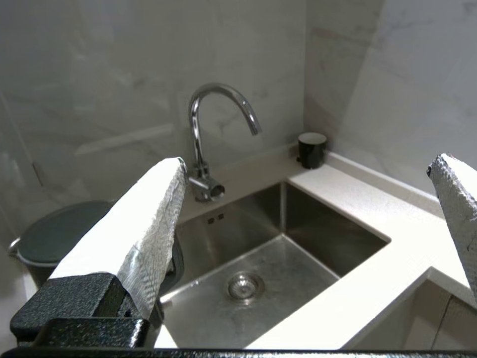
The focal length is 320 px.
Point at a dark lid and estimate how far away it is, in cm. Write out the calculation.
Pixel: (55, 232)
Opposite edges: (28, 260), (86, 201)
Span in pixels = √((86 - 28)² + (260 - 201)²) = 83 px
True span ≈ 11.2 cm
Depth = focal length · true span / span in pixels = 320 · 11.2 / 83 = 43.2 cm
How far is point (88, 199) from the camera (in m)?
0.756
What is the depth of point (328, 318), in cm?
57.1
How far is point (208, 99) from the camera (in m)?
0.860
